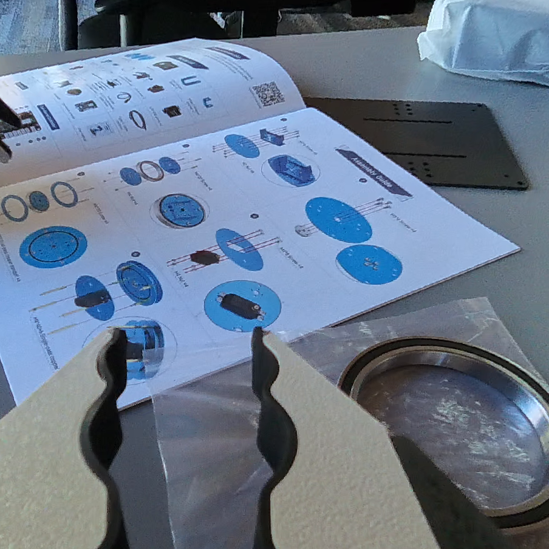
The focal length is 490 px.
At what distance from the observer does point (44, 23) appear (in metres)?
3.20

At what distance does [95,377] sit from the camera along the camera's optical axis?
103 mm

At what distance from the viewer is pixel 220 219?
319mm

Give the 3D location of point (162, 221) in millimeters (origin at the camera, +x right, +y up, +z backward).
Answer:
(-72, 30, -311)

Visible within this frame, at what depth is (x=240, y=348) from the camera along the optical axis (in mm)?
235

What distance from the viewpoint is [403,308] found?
272 millimetres

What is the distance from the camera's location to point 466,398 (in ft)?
0.74

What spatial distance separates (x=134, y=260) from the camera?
0.28m

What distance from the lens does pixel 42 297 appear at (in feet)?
0.82

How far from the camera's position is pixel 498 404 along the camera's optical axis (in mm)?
224
